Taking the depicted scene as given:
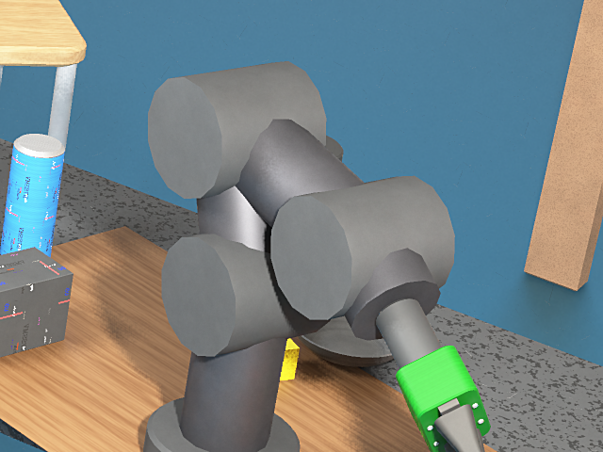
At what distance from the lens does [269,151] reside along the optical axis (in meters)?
2.280

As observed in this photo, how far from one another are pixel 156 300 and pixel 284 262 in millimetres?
469

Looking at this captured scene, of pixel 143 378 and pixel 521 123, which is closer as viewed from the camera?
pixel 143 378

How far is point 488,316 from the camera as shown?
13.850 ft

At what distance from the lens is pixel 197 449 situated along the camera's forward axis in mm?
2390

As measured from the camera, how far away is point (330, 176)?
2.267 m

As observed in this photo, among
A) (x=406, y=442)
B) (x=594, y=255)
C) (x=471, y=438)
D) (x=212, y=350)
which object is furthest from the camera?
(x=594, y=255)

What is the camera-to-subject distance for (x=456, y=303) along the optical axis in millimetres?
4246

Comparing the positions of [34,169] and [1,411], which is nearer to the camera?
[1,411]

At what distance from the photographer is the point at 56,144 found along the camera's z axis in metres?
2.701

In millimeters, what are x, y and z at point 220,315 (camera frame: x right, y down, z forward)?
(-72, 79, 2303)

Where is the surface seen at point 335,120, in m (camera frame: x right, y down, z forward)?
(0.064, -0.196, 4.850)

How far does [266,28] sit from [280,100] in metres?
2.918

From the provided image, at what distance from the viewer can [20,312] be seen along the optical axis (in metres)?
2.547

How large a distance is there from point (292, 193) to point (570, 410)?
0.522m

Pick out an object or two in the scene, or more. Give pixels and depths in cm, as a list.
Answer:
- can (32, 194): 269.4 cm

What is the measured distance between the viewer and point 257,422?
2384 millimetres

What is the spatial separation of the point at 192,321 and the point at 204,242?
7.9 centimetres
